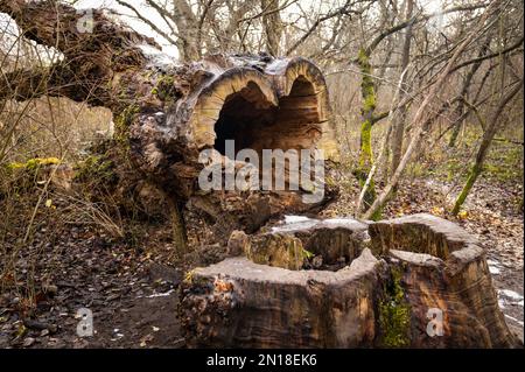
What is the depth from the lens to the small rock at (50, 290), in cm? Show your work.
Edges: (42, 289), (57, 289)
Physical size across the view ≈ 12.7 cm
Size in the image = 57 − 42 = 15 px
Focal length ≈ 400 px
Depth = focal length × physical size / size in the image = 400 × 12.7 / 15 = 338.7 cm
